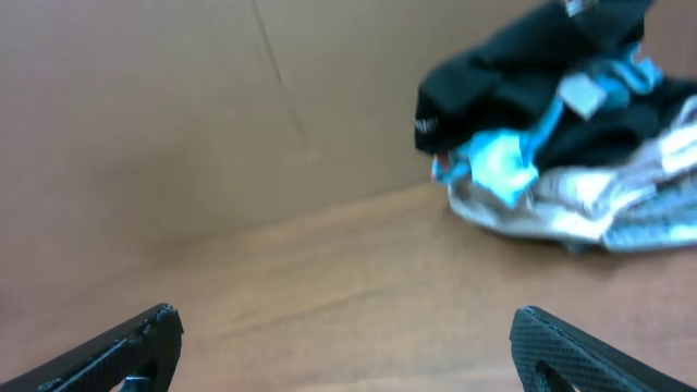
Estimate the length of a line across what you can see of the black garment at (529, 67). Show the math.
Physical size ≈ 8.5 cm
Edge pixels: (507, 28), (550, 102)
Apparent size = √((550 - 507)² + (102 - 28)²) = 86 px
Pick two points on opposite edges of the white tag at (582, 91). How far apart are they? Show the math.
Physical size ≈ 3.4 cm
Edge pixels: (569, 107), (593, 80)
Apparent size = √((593 - 569)² + (107 - 80)²) = 36 px
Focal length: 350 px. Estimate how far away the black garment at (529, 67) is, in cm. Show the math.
Depth = focal length × physical size / apparent size = 350 × 8.5 / 86 = 34.6 cm
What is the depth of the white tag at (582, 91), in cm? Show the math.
Depth = focal length × physical size / apparent size = 350 × 3.4 / 36 = 33.1 cm
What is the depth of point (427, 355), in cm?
30.6
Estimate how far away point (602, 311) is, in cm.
29.1
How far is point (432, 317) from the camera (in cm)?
34.4
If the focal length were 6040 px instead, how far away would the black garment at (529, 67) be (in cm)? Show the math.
Depth = focal length × physical size / apparent size = 6040 × 8.5 / 86 = 597.0 cm
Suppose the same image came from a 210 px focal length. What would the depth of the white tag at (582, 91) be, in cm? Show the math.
Depth = focal length × physical size / apparent size = 210 × 3.4 / 36 = 19.8 cm
